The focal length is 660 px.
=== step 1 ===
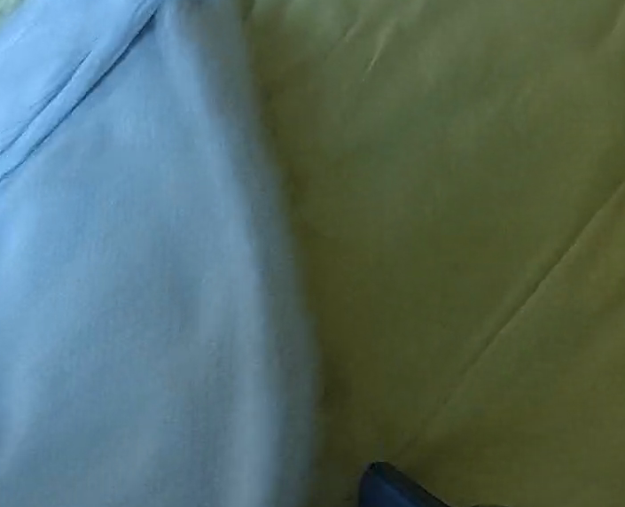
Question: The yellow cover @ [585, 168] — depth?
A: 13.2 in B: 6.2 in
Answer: B

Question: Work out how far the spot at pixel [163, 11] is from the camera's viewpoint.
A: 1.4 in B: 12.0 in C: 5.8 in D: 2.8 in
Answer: B

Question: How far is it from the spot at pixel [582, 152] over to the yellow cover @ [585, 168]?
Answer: 0.2 in

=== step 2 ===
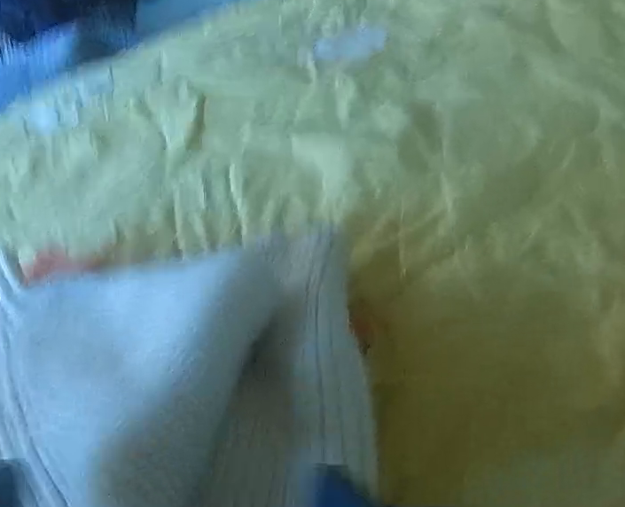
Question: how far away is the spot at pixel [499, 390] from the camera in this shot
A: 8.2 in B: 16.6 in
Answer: A

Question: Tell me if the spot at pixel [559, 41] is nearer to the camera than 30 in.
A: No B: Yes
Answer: B

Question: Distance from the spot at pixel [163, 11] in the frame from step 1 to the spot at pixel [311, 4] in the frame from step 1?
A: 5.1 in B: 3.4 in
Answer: B

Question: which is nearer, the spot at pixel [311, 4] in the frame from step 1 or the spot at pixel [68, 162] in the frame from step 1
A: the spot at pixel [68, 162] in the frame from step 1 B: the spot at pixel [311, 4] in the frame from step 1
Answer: B

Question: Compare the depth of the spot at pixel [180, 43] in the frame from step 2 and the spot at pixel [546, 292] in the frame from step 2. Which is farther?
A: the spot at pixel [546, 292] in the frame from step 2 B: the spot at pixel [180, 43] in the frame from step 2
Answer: B

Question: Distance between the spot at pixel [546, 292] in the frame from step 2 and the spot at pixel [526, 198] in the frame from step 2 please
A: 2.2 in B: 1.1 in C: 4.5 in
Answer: A

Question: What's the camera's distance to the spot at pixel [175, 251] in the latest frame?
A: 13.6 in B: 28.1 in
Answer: A

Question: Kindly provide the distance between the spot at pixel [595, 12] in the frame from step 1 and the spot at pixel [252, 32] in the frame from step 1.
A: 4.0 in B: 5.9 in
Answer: B

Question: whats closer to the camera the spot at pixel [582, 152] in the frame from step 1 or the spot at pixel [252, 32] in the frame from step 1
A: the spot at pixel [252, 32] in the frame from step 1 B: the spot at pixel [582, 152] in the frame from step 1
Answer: B

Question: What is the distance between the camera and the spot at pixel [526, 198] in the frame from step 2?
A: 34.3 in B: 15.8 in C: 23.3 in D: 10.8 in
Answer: D

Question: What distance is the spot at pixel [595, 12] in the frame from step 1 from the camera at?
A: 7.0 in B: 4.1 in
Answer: A

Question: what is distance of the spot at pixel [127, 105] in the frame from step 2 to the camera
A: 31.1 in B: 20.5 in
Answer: B

